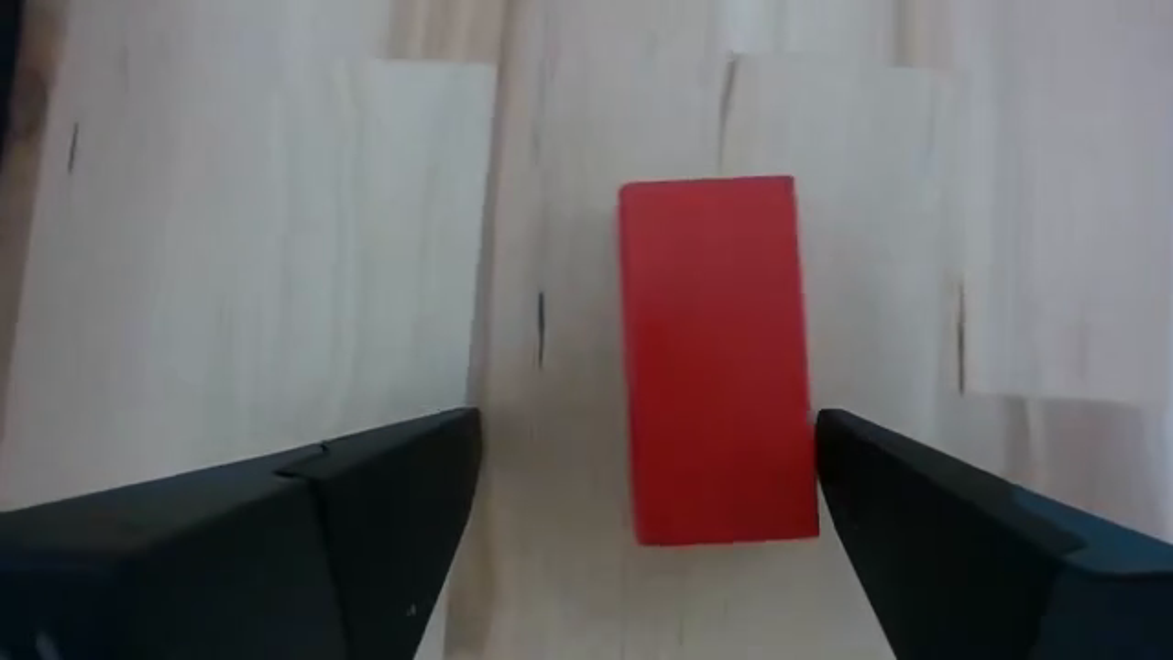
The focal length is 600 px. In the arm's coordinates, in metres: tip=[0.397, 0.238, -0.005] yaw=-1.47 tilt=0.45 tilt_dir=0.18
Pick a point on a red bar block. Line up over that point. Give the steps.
Red bar block: at (715, 358)
Spot straight below the gripper: (647, 439)
Offset right in the picture: about 0.009 m
Offset up in the picture: about 0.014 m
Picture right, in the arm's axes = (cos(yaw), sin(yaw)) = (cos(-1.47), sin(-1.47)) = (0.101, -0.995)
Picture up, in the arm's axes = (-sin(yaw), cos(yaw)) = (0.995, 0.101)
Move = offset right * picture right + offset up * picture up = 0.009 * (0.101, -0.995) + 0.014 * (0.995, 0.101) = (0.015, -0.008) m
Target = tip + move = (0.397, 0.238) + (0.015, -0.008) = (0.412, 0.230) m
Length of the move = sqrt(0.015^2 + (-0.008)^2) = 0.017 m
Lined up before moving (within 0.02 m)? 0.017 < 0.02, so yes
